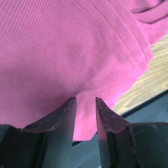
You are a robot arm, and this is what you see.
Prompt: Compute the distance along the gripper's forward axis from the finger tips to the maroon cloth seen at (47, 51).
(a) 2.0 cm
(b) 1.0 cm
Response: b

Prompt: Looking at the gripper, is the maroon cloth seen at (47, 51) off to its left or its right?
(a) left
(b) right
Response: a

